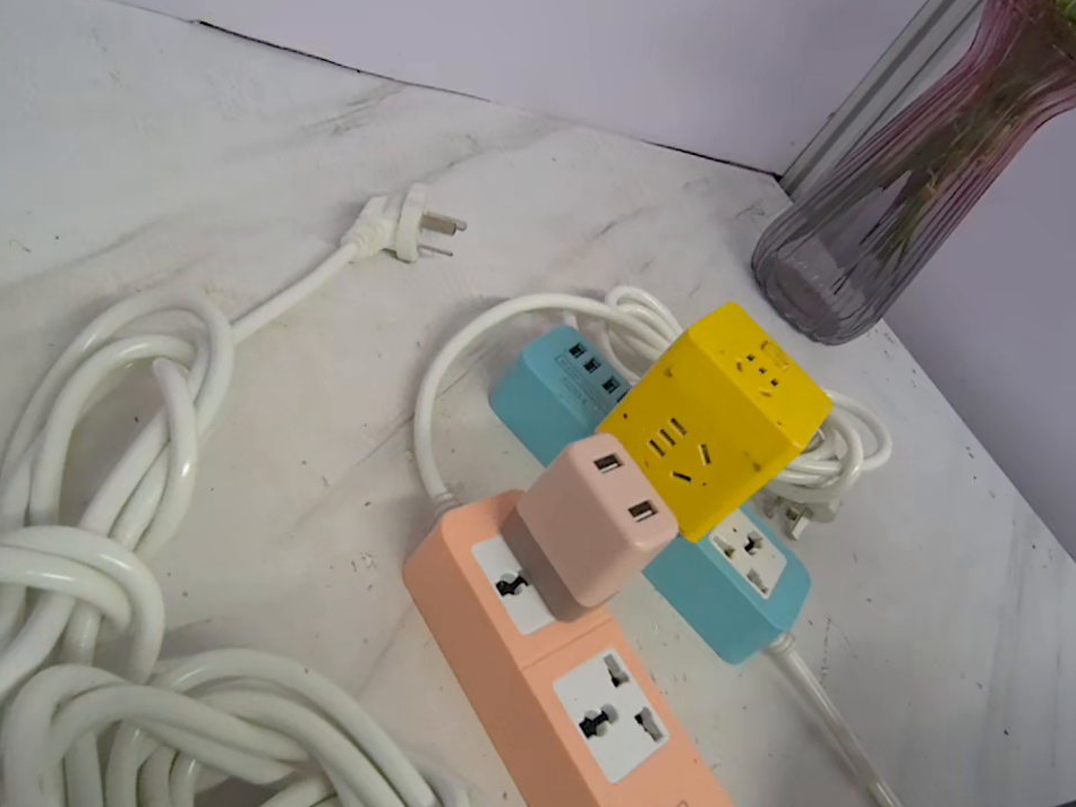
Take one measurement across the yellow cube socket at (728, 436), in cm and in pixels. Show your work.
Physical span: about 6.1 cm
Edge pixels: (658, 360), (769, 480)
Apparent span = sqrt((769 - 658)^2 + (480 - 360)^2) = 163 px
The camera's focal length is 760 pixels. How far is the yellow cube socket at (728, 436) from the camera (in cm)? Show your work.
Distance = focal length * physical span / apparent span = 760 * 6.1 / 163 = 28.4 cm
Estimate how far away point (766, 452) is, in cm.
29.1
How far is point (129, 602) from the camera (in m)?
0.187
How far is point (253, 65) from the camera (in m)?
0.424
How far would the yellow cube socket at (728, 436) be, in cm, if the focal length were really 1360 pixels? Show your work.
Distance = focal length * physical span / apparent span = 1360 * 6.1 / 163 = 50.9 cm
